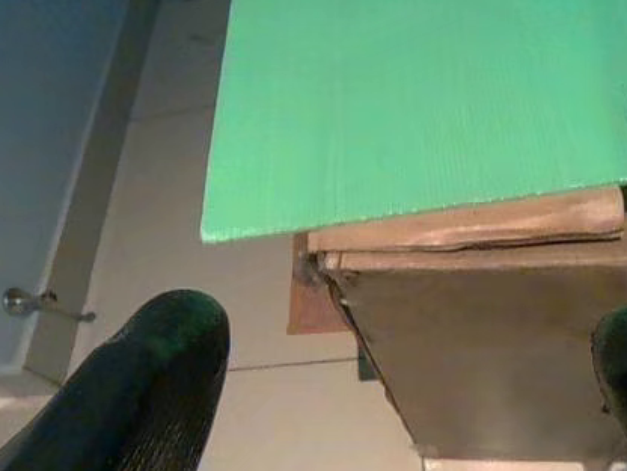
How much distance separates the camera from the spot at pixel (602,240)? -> 0.282 m
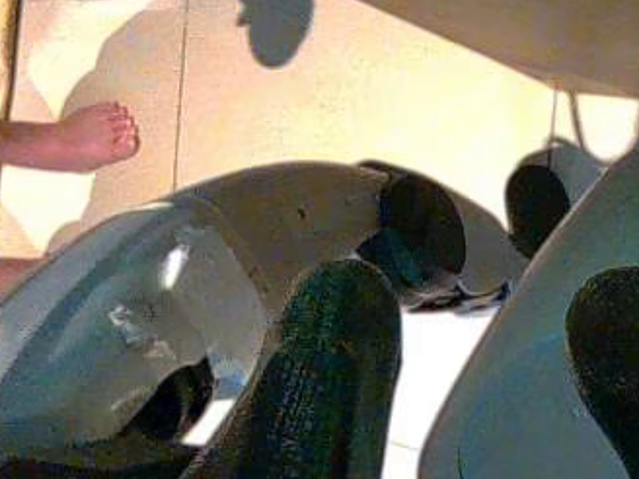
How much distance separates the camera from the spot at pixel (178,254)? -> 0.301 m
